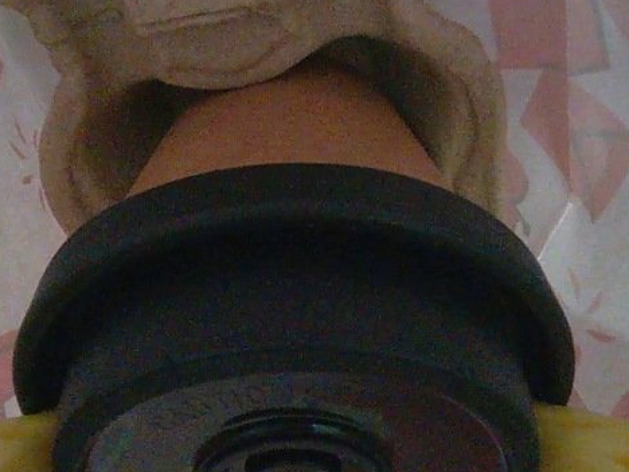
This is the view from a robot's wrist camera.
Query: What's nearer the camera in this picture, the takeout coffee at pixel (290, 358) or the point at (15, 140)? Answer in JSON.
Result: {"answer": "takeout coffee at pixel (290, 358)"}
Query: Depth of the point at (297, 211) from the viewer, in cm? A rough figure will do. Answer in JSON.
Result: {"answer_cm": 7}
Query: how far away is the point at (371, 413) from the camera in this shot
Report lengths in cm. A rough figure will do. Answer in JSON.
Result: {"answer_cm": 7}
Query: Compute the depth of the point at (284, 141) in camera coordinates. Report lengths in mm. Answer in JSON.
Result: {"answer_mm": 87}
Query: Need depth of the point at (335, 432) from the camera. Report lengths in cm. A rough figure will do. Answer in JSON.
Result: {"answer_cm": 7}
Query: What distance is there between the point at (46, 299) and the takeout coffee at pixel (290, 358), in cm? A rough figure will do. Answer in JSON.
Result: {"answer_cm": 4}
